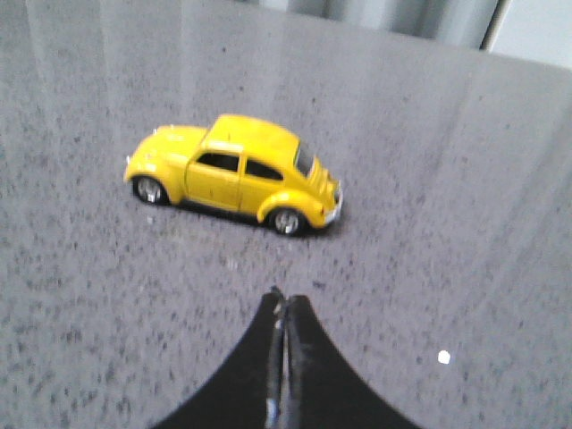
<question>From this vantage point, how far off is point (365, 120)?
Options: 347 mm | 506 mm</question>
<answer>347 mm</answer>
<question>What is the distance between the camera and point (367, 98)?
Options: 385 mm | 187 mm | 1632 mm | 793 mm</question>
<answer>385 mm</answer>
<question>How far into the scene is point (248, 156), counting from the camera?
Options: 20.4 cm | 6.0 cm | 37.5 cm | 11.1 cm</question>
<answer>20.4 cm</answer>
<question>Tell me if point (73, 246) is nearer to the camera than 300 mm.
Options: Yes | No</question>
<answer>Yes</answer>
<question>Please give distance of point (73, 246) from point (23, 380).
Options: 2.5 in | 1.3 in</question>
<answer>2.5 in</answer>
